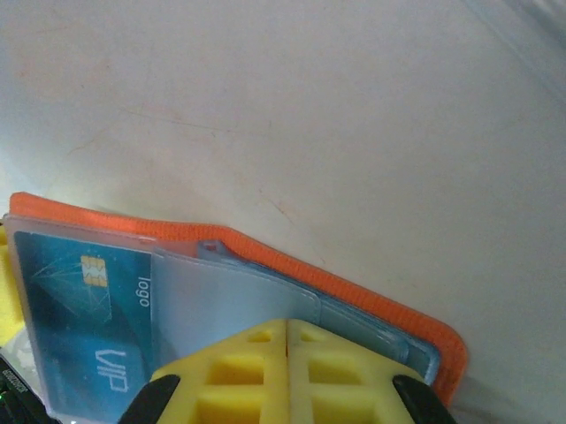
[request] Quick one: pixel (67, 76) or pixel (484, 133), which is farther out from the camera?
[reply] pixel (67, 76)
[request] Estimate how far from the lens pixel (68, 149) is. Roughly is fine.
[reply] 15 cm
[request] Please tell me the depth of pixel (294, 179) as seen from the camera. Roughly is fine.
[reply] 9 cm
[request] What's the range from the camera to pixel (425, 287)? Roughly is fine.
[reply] 8 cm
